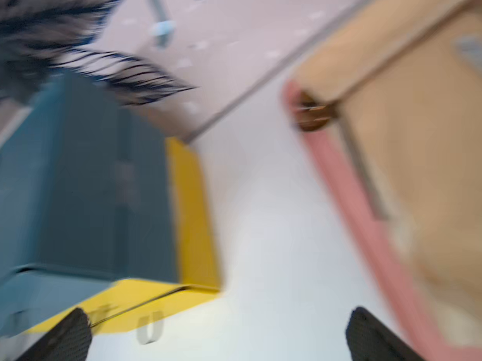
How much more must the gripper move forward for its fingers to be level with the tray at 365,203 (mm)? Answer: 160mm
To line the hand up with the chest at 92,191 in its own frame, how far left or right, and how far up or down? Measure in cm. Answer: left: 10.9cm and down: 2.9cm
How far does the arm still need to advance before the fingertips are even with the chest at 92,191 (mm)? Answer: 135mm
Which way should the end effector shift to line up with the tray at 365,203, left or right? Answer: right
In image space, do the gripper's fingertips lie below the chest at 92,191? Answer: yes
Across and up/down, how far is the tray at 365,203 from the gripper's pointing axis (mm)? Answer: right: 149mm and down: 56mm
